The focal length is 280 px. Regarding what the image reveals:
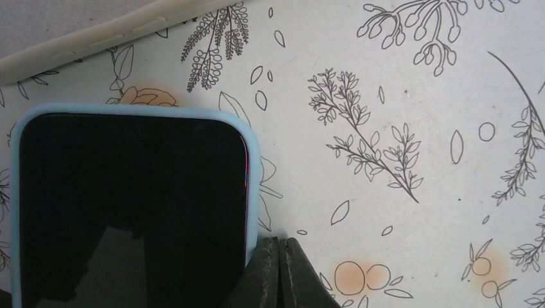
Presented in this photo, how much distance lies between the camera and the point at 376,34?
0.301 ft

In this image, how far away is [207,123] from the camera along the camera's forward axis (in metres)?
0.084

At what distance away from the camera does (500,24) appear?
0.299 feet

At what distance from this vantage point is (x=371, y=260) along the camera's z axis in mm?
98

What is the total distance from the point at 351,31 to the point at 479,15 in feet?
0.139

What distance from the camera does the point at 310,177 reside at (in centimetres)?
9.6

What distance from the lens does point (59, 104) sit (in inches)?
3.43

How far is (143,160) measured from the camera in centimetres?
8.5

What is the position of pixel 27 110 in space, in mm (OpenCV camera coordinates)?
(-85, -15, 95)

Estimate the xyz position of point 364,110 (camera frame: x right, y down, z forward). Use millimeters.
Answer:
(31, -14, 94)

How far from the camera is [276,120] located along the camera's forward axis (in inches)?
3.71

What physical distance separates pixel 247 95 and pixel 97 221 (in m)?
0.063

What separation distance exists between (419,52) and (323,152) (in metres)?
0.046

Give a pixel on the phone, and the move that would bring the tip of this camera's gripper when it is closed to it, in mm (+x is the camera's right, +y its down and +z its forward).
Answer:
(128, 212), offset (-47, -16, -9)

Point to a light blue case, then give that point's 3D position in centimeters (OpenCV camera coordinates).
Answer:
(254,193), at (-0.6, 1.3, 8.8)

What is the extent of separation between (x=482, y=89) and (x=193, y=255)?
11.0 centimetres
